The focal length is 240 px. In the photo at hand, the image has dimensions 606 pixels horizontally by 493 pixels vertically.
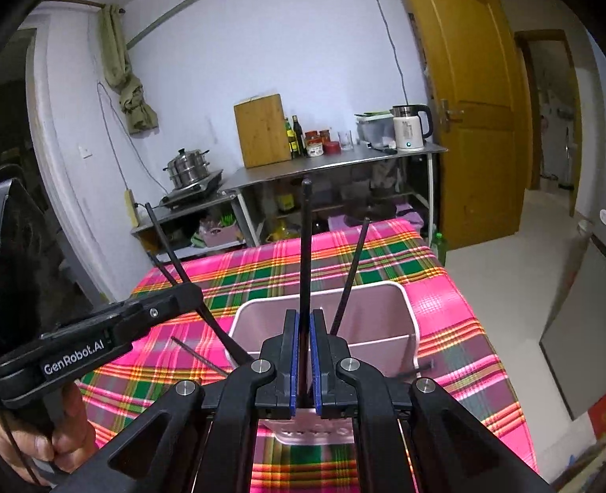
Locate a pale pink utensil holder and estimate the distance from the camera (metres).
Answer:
(385, 312), 0.210 metres

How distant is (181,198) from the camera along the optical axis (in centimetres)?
119.0

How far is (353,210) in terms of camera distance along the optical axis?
54.62 inches

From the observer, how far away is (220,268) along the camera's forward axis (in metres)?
0.563

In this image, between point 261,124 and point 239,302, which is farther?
point 261,124

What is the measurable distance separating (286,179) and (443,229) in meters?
1.040

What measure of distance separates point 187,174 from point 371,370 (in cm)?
143.8

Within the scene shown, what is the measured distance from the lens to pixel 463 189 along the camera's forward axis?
1224mm

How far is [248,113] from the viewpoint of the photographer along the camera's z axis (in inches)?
53.05

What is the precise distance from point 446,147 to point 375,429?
4.715 ft

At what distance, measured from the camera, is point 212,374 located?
305 millimetres

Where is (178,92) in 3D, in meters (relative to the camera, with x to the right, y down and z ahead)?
(-0.838, -1.059, 1.258)

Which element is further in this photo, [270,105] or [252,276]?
[270,105]

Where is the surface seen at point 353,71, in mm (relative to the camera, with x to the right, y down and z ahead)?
(314, -1106, 1221)

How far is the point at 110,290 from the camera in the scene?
42.00 inches

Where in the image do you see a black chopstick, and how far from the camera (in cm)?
(352,276), 16.0 cm

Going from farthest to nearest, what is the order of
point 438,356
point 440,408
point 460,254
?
point 460,254, point 438,356, point 440,408

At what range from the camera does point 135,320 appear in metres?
0.096

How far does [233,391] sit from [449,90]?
4.902 feet
